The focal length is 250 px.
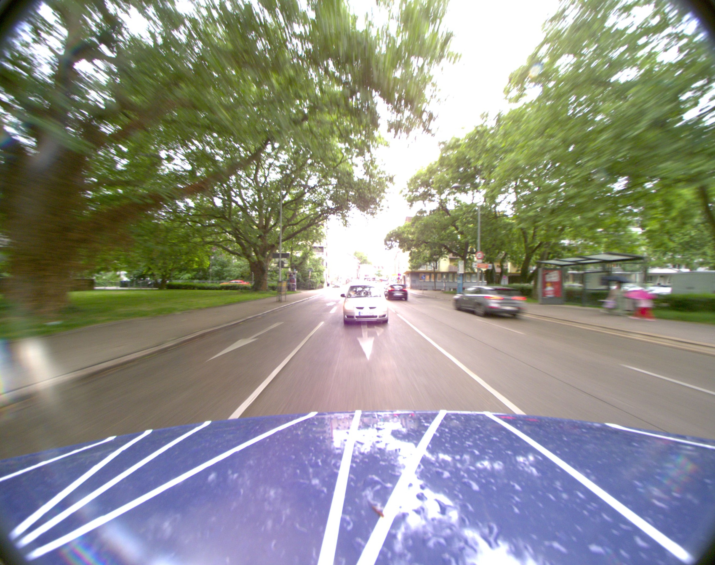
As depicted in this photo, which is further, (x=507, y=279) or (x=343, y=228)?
(x=507, y=279)

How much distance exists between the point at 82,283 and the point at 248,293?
15654mm

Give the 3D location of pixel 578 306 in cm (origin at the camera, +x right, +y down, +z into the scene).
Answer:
(1351, 131, 1546)

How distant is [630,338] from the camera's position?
755 cm

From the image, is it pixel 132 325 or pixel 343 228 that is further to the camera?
pixel 343 228

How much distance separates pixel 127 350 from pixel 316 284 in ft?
126

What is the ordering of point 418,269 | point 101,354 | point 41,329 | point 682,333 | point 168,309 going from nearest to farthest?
point 101,354
point 41,329
point 682,333
point 168,309
point 418,269

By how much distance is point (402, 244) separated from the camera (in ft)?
129

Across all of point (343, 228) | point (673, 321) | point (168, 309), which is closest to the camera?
point (673, 321)

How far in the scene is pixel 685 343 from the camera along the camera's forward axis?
21.9 ft

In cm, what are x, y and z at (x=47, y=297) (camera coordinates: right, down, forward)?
(-924, 37, 746)

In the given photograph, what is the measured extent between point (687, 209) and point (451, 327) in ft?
86.9

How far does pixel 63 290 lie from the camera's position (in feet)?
25.5

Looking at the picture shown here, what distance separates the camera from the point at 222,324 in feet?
30.9

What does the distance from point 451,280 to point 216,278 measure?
150ft

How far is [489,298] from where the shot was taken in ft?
35.9

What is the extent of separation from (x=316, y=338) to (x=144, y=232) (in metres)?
13.6

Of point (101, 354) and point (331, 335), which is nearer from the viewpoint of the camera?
point (101, 354)

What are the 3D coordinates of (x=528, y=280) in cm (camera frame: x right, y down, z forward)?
(1983, -60, 2926)

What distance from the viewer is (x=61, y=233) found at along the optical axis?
25.3 feet

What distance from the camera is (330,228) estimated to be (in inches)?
1307

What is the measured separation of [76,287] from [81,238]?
152 cm

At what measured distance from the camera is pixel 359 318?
8.71m
